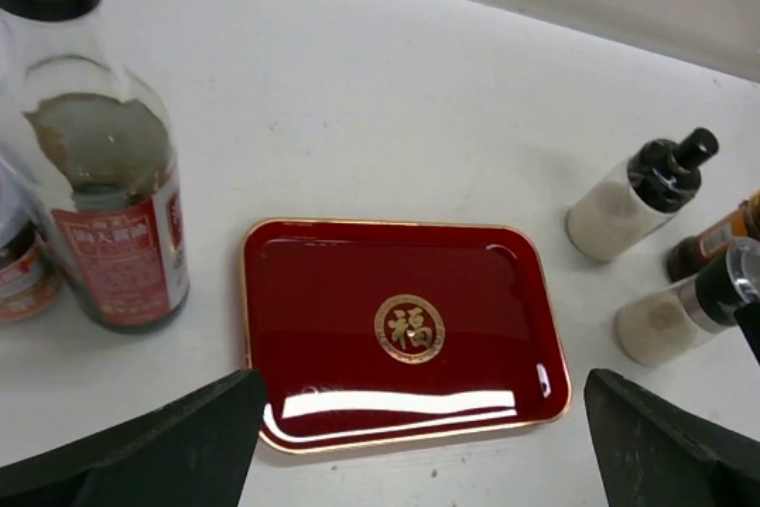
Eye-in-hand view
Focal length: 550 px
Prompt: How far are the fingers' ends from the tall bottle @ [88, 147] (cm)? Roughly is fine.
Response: Approximately 15 centimeters.

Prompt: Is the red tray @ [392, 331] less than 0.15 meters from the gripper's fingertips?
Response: No

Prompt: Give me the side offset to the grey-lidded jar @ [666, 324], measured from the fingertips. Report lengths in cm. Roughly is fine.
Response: Looks like 19 centimeters to the right.

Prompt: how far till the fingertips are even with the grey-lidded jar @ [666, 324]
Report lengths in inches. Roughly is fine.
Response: About 8 inches.

